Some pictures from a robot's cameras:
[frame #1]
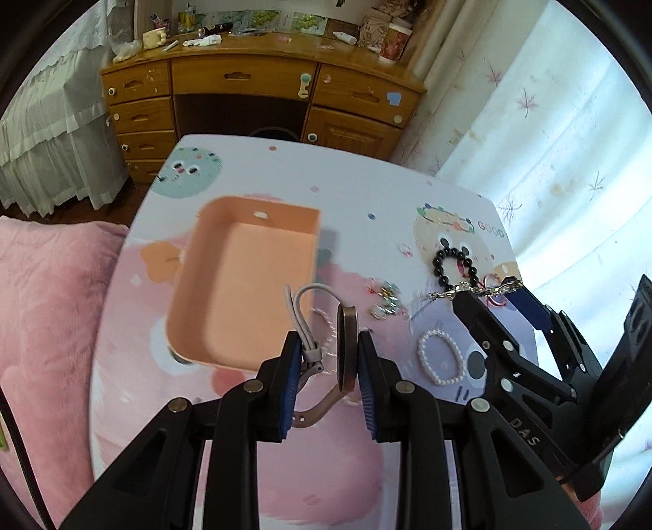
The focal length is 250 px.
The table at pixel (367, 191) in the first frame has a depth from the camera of 37 centimeters.
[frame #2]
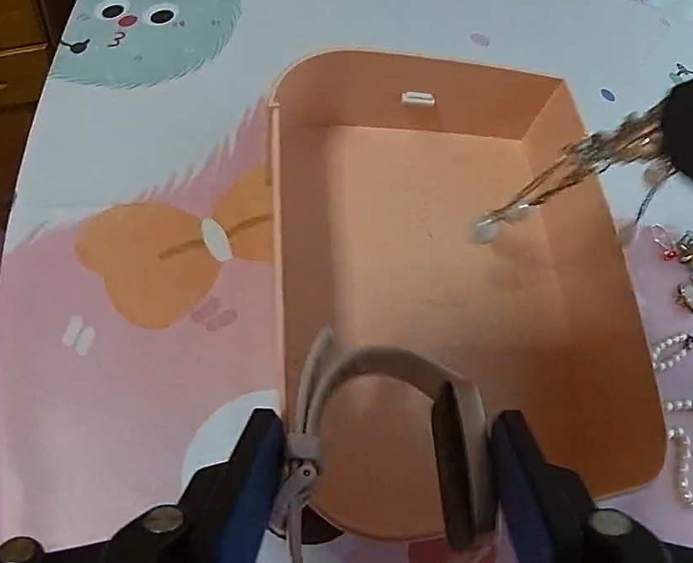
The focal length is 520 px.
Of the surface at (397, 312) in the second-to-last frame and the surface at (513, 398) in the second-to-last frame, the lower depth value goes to the surface at (513, 398) in the second-to-last frame.
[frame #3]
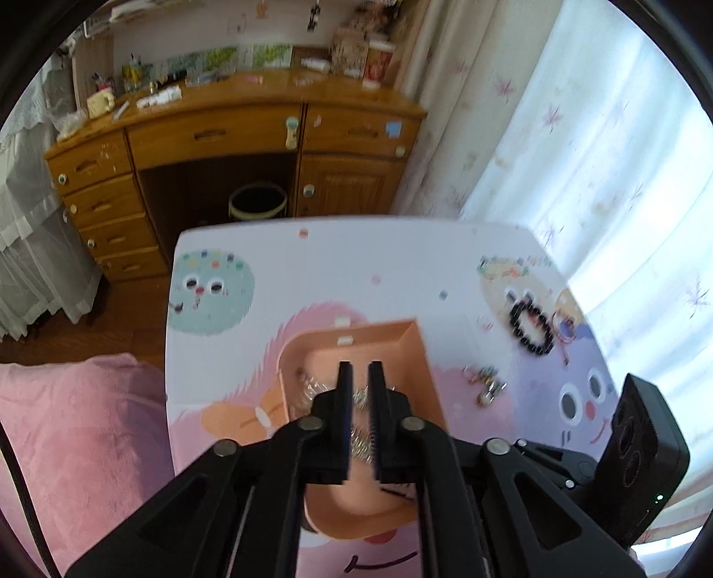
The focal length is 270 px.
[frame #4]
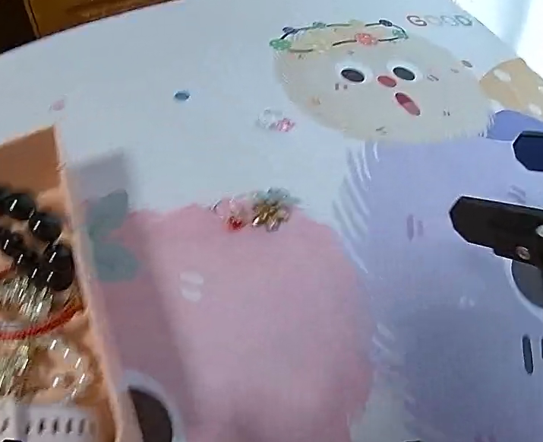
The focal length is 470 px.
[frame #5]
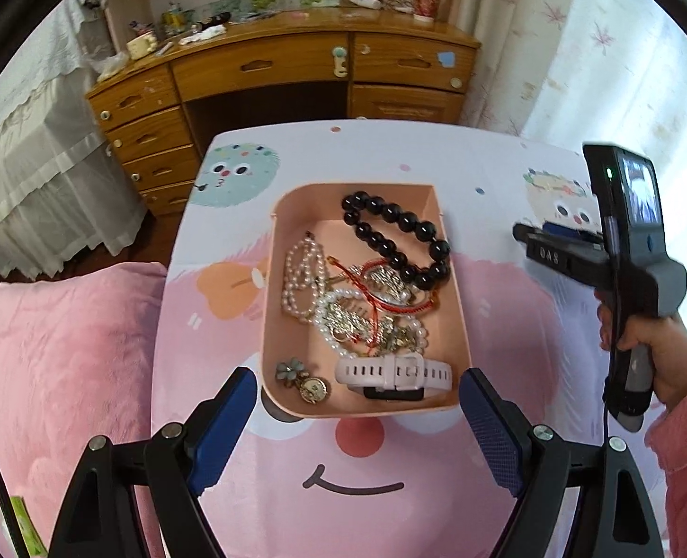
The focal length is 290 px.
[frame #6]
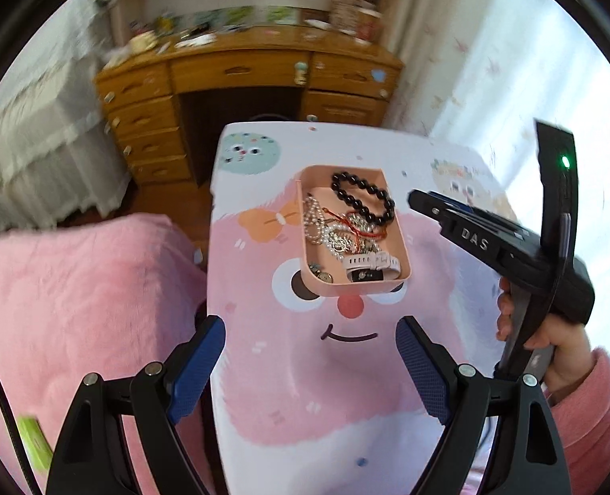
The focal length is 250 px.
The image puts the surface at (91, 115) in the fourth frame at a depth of 30 centimeters.
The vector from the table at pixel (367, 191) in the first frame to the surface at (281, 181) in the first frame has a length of 13 centimeters.
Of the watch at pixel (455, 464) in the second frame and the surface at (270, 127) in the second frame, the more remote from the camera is the surface at (270, 127) in the second frame.
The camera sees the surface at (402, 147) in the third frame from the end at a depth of 30 centimeters.
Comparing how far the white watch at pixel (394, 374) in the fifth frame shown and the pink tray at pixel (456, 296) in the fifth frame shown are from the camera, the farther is the pink tray.
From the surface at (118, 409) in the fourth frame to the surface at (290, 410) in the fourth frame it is 8 centimeters.
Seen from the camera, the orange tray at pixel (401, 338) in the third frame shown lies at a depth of 27 centimeters.
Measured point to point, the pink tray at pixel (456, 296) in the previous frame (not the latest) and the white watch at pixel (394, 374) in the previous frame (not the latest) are 7 centimeters apart.
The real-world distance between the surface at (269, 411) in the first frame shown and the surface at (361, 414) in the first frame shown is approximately 20 centimeters.
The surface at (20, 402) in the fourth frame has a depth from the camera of 13 centimeters.
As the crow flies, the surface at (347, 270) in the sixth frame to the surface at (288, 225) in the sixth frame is 11 centimeters.
